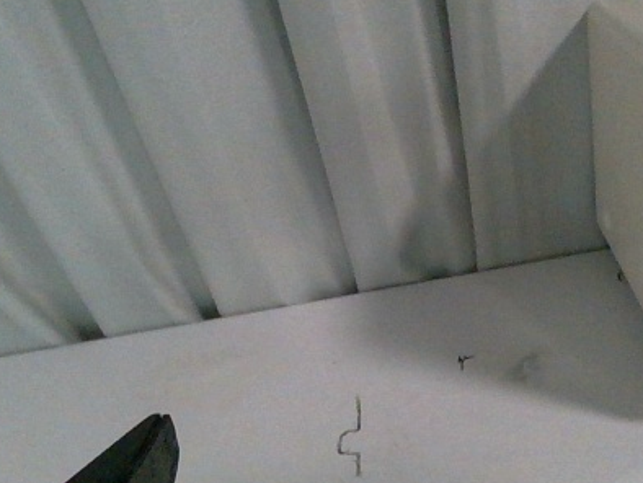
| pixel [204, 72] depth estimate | 19 in |
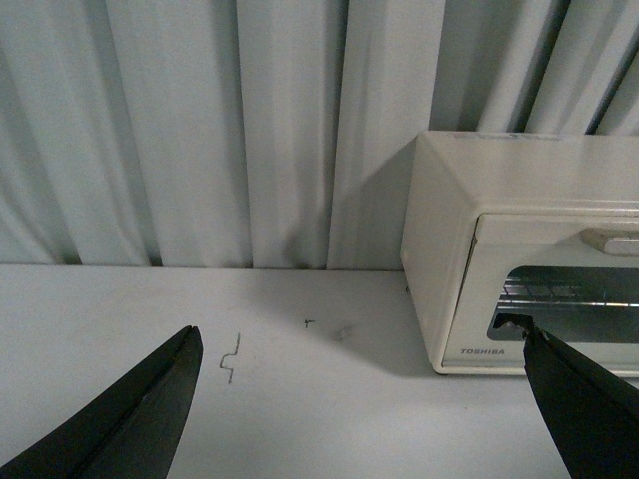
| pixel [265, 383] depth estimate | 16 in |
